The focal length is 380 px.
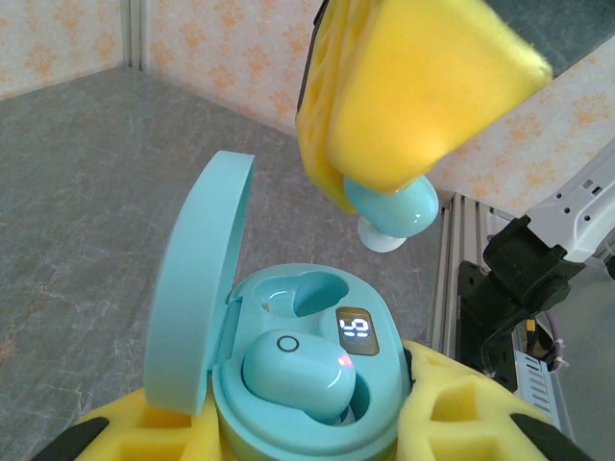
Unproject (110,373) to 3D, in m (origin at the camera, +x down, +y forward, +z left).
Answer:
(0.123, 0.324, 0.166)

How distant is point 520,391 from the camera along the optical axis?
0.428m

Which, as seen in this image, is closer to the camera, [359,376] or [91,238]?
[359,376]

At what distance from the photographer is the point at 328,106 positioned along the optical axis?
8.3 cm

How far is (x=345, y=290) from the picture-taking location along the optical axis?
0.101 meters

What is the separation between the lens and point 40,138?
0.532 meters

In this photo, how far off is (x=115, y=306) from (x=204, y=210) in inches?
14.22

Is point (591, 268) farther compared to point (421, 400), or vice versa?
point (591, 268)

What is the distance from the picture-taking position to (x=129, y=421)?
62 mm

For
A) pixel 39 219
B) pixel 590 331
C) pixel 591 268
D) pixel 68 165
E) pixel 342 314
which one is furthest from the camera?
pixel 591 268

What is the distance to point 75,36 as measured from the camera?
66.8 cm

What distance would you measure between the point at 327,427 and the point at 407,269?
495 millimetres

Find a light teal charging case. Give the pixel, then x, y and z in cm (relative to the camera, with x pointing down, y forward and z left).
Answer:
(377, 404), at (3.1, 6.7, -1.3)

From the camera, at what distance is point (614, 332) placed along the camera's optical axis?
55.1 cm

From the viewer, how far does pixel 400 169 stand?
2.71 inches

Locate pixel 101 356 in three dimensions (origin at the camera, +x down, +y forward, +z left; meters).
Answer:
(0.111, 0.333, 0.179)

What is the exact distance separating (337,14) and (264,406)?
93 mm

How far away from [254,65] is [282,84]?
6.6cm
